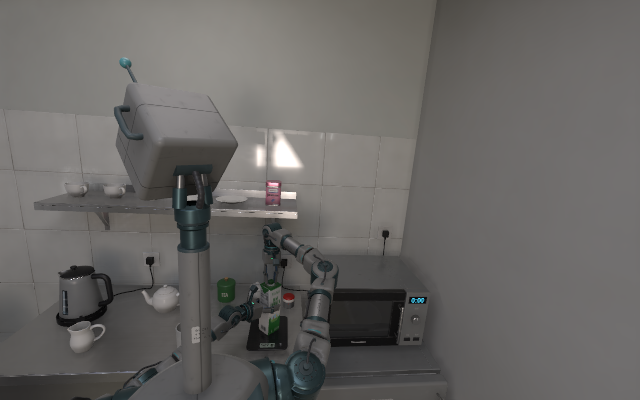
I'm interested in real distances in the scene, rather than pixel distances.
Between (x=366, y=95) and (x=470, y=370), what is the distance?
1298mm

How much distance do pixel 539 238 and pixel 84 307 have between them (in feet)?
5.75

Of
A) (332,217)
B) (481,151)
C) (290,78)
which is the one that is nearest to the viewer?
(481,151)

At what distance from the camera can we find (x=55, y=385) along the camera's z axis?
1044 millimetres

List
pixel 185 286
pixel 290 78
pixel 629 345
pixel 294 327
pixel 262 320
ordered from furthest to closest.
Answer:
pixel 290 78 → pixel 294 327 → pixel 262 320 → pixel 629 345 → pixel 185 286

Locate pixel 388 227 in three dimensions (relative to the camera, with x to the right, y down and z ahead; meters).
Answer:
(0.401, 0.161, 1.651)

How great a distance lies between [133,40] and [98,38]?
14.9 centimetres

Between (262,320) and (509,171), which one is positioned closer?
(509,171)

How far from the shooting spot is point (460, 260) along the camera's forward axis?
1.14 meters

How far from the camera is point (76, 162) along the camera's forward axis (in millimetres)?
1396

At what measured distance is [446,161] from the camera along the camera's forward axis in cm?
126.6

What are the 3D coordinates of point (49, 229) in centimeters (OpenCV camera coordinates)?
(-139.6, 15.2, 145.4)

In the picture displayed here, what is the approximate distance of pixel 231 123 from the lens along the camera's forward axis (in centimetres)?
143.5

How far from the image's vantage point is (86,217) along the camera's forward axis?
4.792 feet

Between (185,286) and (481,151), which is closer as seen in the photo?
(185,286)

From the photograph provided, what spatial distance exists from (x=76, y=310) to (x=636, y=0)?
204.6 cm

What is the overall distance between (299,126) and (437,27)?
0.84 meters

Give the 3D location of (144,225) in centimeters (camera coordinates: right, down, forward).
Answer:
(-93.6, 13.6, 150.4)

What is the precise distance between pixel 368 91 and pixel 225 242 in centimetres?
112.7

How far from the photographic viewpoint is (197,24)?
4.322 ft

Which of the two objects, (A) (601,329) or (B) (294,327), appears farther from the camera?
(B) (294,327)

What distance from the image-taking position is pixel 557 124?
75.3cm

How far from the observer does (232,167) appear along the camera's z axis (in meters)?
1.49
